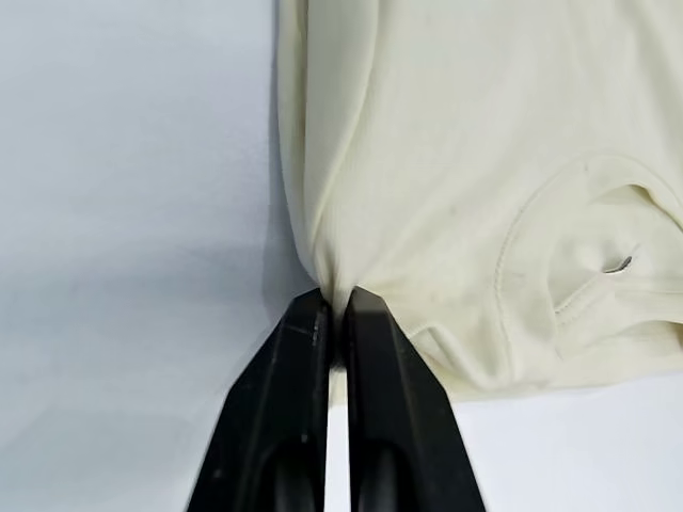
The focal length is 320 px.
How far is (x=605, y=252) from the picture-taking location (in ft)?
0.448

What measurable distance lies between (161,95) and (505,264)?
4.70 inches

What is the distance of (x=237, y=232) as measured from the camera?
3.59 inches

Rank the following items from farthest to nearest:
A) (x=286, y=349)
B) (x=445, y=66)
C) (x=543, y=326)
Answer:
(x=543, y=326), (x=445, y=66), (x=286, y=349)

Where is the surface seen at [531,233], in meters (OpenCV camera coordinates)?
(0.072, -0.016, 0.122)

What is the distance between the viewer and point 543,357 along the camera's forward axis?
128 millimetres

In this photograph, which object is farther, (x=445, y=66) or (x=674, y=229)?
(x=674, y=229)

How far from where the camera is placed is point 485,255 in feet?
0.378

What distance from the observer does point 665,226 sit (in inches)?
5.85

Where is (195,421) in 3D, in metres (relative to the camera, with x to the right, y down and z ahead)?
(-0.042, 0.043, 0.094)

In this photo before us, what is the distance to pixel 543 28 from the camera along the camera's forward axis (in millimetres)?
114

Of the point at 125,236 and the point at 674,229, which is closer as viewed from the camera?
the point at 125,236

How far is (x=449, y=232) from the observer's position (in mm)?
106

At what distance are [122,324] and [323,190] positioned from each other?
0.063m

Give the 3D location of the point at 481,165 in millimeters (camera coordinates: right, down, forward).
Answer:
(47, -36, 108)

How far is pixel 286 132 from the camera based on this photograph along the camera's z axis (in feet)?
0.281

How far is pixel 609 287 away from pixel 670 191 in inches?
2.31

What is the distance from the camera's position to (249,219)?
9.2 centimetres

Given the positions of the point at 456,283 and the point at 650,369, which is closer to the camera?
the point at 456,283

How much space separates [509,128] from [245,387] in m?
0.117

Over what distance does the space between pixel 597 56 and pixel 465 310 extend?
0.385 ft

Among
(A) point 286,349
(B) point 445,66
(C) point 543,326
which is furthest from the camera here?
(C) point 543,326
